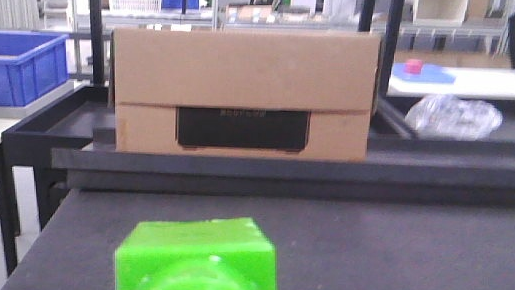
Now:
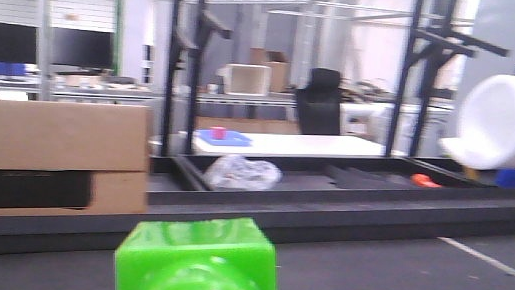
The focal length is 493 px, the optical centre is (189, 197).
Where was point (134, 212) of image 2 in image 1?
[352, 159]
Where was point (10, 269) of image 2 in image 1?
[223, 210]
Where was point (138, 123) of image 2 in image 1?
[368, 56]
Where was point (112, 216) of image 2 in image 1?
[328, 161]
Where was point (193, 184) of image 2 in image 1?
[396, 129]
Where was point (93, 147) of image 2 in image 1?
[314, 84]
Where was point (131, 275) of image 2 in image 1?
moved
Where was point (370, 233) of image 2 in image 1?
out of view
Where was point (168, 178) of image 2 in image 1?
hidden
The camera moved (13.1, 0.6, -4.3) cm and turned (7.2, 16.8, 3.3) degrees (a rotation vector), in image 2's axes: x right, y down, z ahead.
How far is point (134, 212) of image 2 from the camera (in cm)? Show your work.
In image 1: (352, 159)
Lens distortion: small
With the camera's turn undone = (352, 159) rotated by (-7.2, -16.8, -3.3) degrees = (201, 217)
Disparity in x = 201 - 134 = 67 px
Pixels from centre = 201 - 189 = 12 px
Depth = (focal length × move right - pixels from centre × move ahead) / disparity = (493 × 13.1 - 12 × (-4.3)) / 67 = (6458.3 - (-51.6)) / 67 = 6509.9 / 67 = 97.2 cm
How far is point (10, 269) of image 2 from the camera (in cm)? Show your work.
In image 1: (223, 210)
Lens distortion: small
With the camera's turn undone = (223, 210) rotated by (-7.2, -16.8, -3.3) degrees = (79, 276)
Disparity in x = 79 - 10 = 69 px
Pixels from centre = 79 - 189 = -110 px
Depth = (focal length × move right - pixels from centre × move ahead) / disparity = (493 × 13.1 - (-110) × (-4.3)) / 69 = (6458.3 - 473) / 69 = 5985.3 / 69 = 86.7 cm
